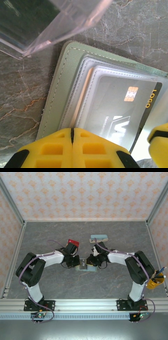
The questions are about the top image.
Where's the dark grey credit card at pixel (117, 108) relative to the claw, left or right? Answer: right
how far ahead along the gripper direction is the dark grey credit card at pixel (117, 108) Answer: 0.014 meters
